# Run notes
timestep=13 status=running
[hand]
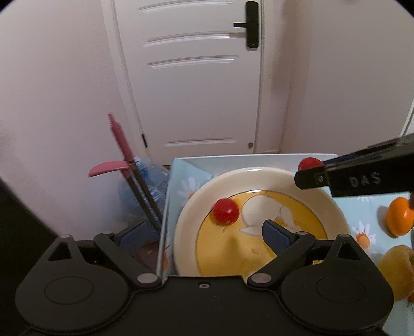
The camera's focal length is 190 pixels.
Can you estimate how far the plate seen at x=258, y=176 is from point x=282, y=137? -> 1.142 m.
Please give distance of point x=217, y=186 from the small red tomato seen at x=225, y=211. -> 0.040 m.
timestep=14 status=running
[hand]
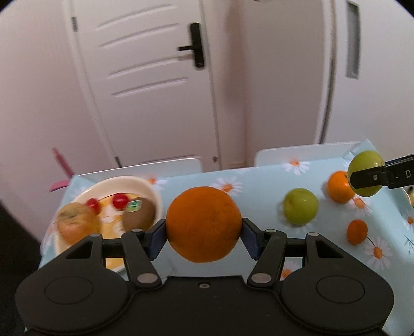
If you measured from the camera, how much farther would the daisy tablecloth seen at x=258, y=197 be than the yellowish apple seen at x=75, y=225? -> 0.084 m.
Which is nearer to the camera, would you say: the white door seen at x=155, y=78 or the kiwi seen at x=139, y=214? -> The kiwi.
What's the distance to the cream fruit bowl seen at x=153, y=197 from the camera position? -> 0.301 m.
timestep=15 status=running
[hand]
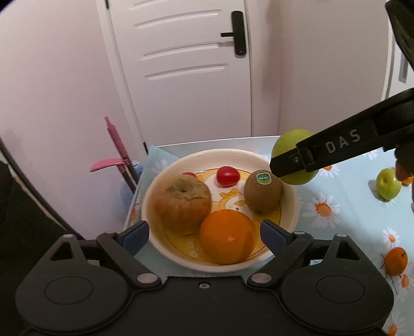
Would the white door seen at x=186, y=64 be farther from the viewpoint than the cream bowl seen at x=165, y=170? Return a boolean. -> True
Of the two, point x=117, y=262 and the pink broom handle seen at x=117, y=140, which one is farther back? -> The pink broom handle seen at x=117, y=140.
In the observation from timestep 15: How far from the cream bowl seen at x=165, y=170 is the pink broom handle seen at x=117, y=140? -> 0.218 m.
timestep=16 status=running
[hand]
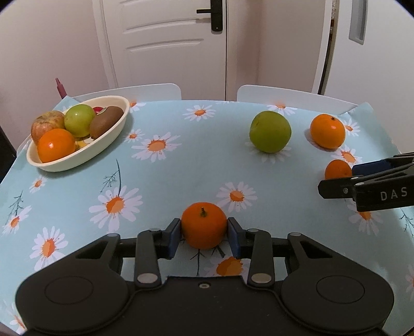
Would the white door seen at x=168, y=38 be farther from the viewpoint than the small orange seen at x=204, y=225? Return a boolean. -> True
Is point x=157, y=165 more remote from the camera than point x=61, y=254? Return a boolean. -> True
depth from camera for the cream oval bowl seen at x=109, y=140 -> 0.238 m.
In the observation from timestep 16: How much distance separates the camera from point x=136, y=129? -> 0.288 m.
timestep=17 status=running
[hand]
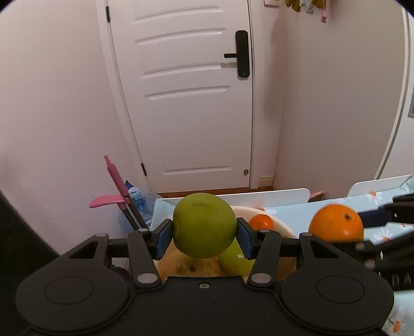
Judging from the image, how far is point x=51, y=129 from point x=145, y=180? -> 0.914 m.
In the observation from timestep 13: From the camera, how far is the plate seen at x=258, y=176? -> 0.254 m.
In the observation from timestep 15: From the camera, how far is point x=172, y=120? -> 1.221 m.
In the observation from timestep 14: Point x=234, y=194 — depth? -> 0.323 m.
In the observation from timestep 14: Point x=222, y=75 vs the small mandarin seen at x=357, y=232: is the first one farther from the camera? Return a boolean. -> True
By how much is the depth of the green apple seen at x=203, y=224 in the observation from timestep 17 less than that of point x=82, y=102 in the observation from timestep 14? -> 0.864 m.
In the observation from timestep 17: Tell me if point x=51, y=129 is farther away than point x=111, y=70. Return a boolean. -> False
